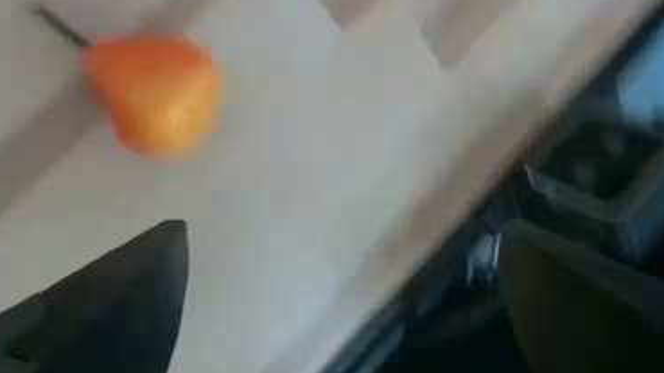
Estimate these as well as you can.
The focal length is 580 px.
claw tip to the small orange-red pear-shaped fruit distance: 6.5 cm
